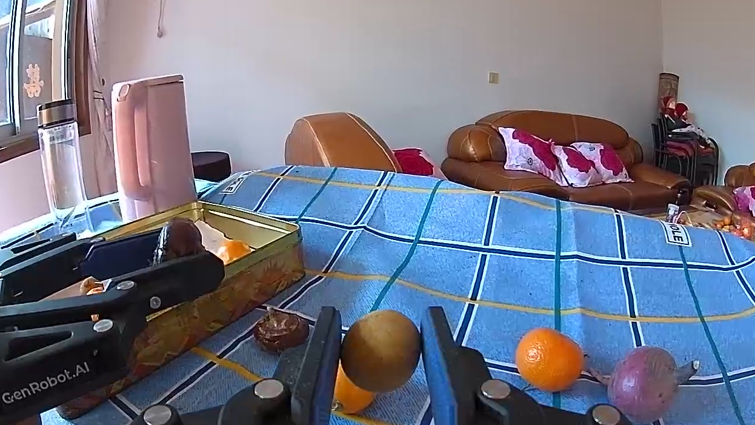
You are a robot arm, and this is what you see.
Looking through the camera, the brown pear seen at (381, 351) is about 11.0 centimeters away.
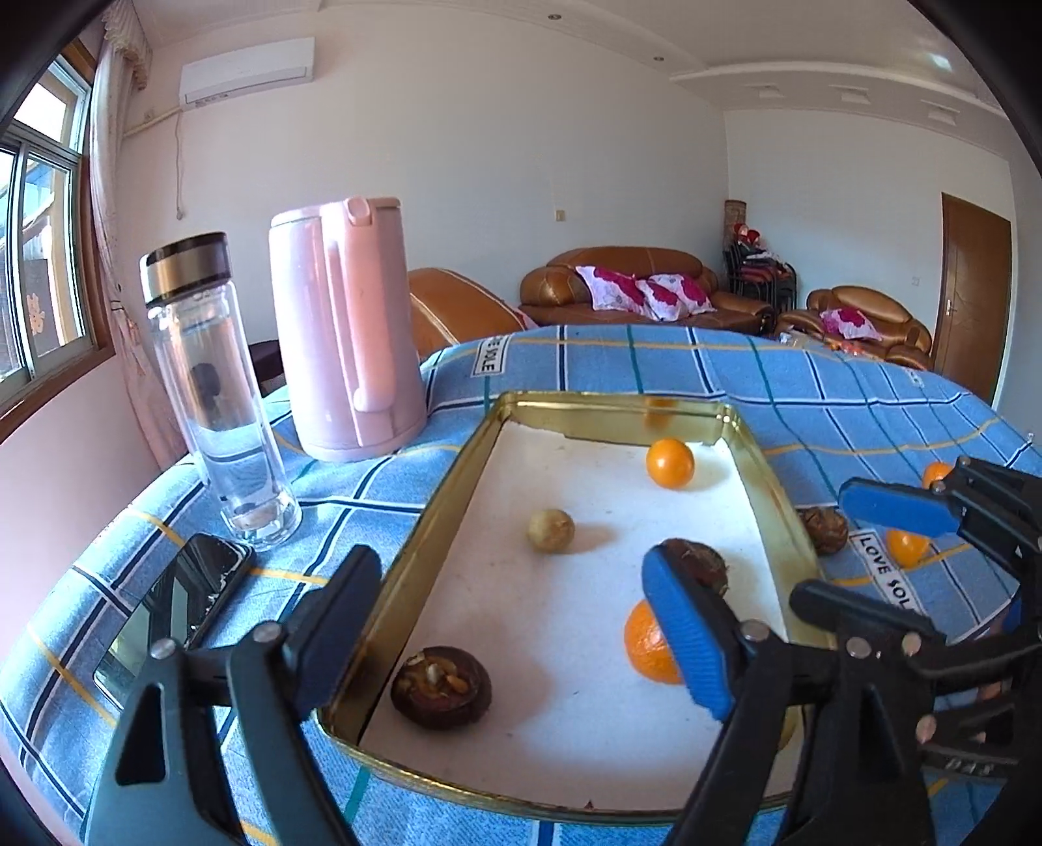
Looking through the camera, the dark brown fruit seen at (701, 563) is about 17.1 centimeters away.
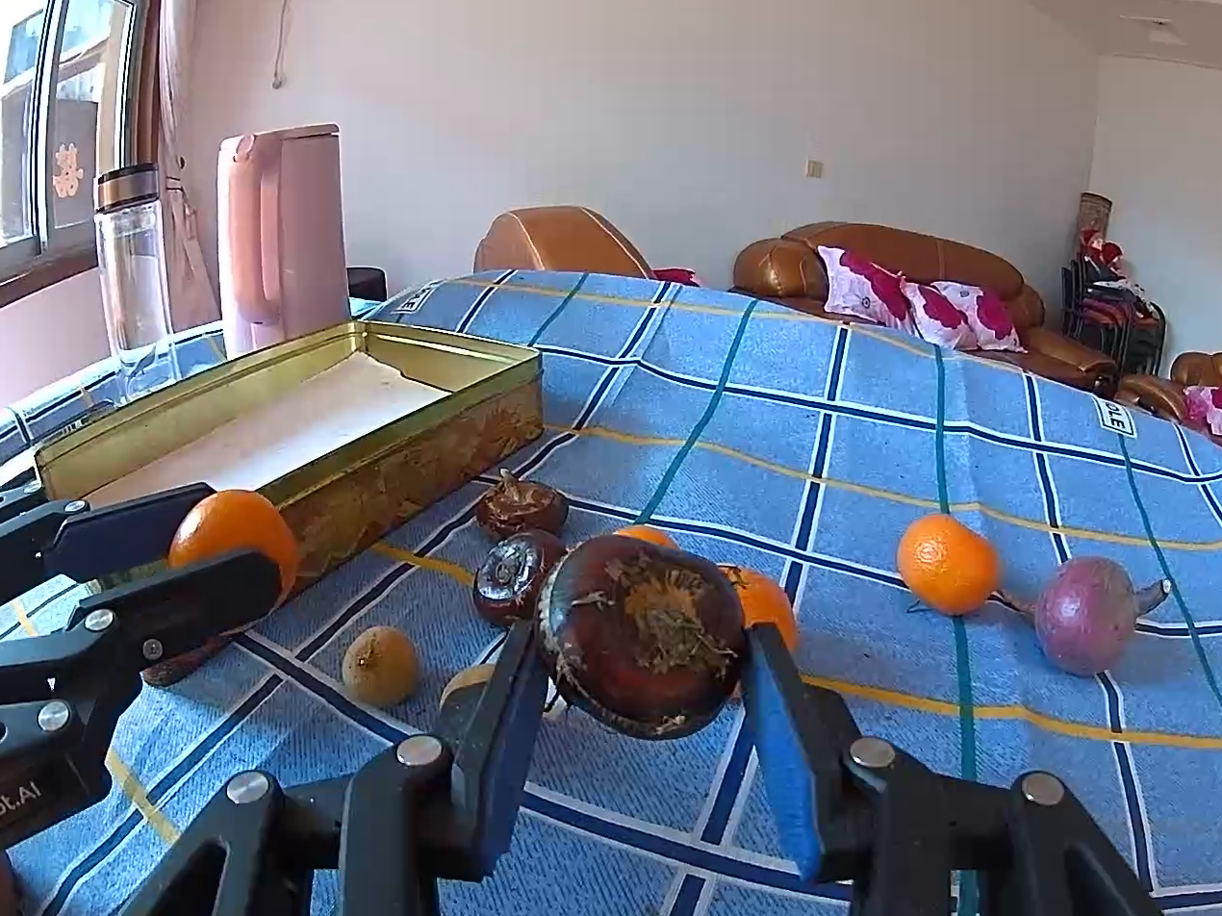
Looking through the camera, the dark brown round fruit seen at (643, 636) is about 10.1 centimeters away.
